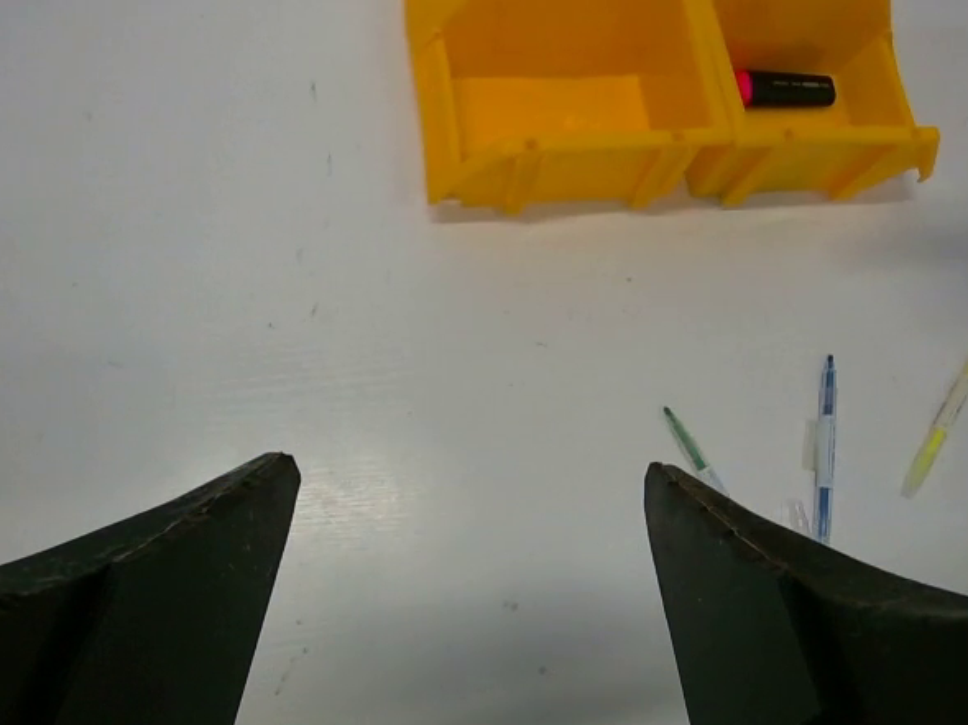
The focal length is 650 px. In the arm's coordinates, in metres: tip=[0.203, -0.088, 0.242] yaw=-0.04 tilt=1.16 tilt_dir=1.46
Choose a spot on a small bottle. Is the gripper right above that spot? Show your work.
Small bottle: pixel (765, 89)
Where the gripper would land: (419, 537)
Offset right in the image: about 0.237 m
Offset up in the image: about 0.322 m
Image right, in the arm's axes = (cos(yaw), sin(yaw)) = (cos(-0.04), sin(-0.04)) = (0.999, -0.040)
Image up, in the arm's axes = (-sin(yaw), cos(yaw)) = (0.040, 0.999)
Move = offset right * image right + offset up * image up = 0.237 * (0.999, -0.040) + 0.322 * (0.040, 0.999) = (0.250, 0.312) m
New position = tip + move = (0.203, -0.088) + (0.250, 0.312) = (0.453, 0.224) m
Length of the move = sqrt(0.250^2 + 0.312^2) = 0.400 m
Lined up (within 0.02 m)? 0.400 >= 0.02, so no
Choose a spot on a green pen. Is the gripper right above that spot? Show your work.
Green pen: pixel (684, 439)
Where the gripper would land: (419, 537)
Offset right in the image: about 0.165 m
Offset up in the image: about 0.063 m
Image right, in the arm's axes = (cos(yaw), sin(yaw)) = (cos(-0.04), sin(-0.04)) = (0.999, -0.040)
Image up, in the arm's axes = (-sin(yaw), cos(yaw)) = (0.040, 0.999)
Move = offset right * image right + offset up * image up = 0.165 * (0.999, -0.040) + 0.063 * (0.040, 0.999) = (0.167, 0.056) m
New position = tip + move = (0.203, -0.088) + (0.167, 0.056) = (0.370, -0.032) m
Length of the move = sqrt(0.167^2 + 0.056^2) = 0.176 m
Lined up (within 0.02 m)? 0.176 >= 0.02, so no
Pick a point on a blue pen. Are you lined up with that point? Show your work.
Blue pen: pixel (827, 401)
Where the gripper would land: (419, 537)
Offset right in the image: about 0.268 m
Offset up in the image: about 0.092 m
Image right, in the arm's axes = (cos(yaw), sin(yaw)) = (cos(-0.04), sin(-0.04)) = (0.999, -0.040)
Image up, in the arm's axes = (-sin(yaw), cos(yaw)) = (0.040, 0.999)
Move = offset right * image right + offset up * image up = 0.268 * (0.999, -0.040) + 0.092 * (0.040, 0.999) = (0.271, 0.081) m
New position = tip + move = (0.203, -0.088) + (0.271, 0.081) = (0.474, -0.007) m
Length of the move = sqrt(0.271^2 + 0.081^2) = 0.283 m
Lined up (within 0.02 m)? 0.283 >= 0.02, so no
